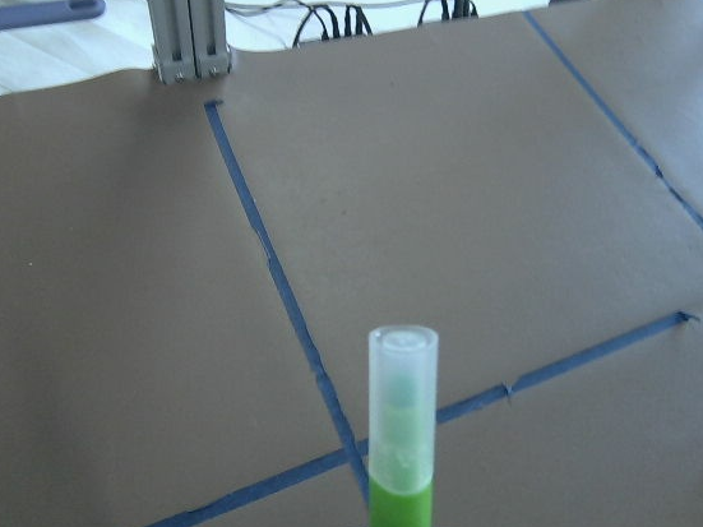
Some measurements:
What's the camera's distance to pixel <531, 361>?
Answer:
I'd estimate 460 mm.
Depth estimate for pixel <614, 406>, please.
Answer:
I'd estimate 444 mm.
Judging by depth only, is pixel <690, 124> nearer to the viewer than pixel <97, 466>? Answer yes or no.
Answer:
No
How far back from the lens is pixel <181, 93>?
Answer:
Roughly 603 mm.
